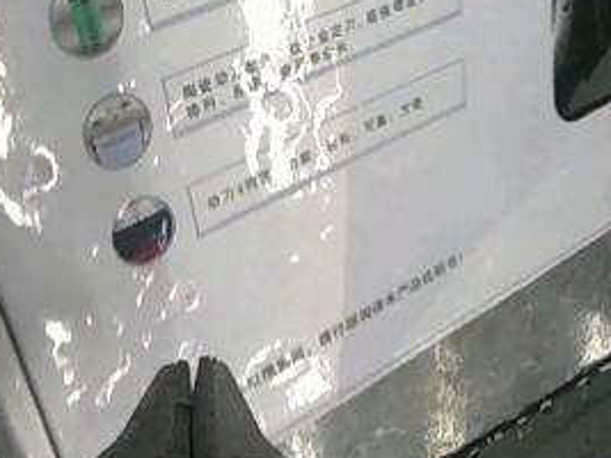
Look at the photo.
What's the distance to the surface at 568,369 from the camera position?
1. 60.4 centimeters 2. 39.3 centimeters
2. 39.3 centimeters
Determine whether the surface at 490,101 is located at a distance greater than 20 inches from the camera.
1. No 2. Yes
1. No
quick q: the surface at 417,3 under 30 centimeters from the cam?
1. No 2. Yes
2. Yes
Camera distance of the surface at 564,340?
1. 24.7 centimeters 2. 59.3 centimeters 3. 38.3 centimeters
3. 38.3 centimeters
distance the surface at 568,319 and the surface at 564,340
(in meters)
0.009 meters
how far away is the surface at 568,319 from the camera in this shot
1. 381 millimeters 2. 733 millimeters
1. 381 millimeters
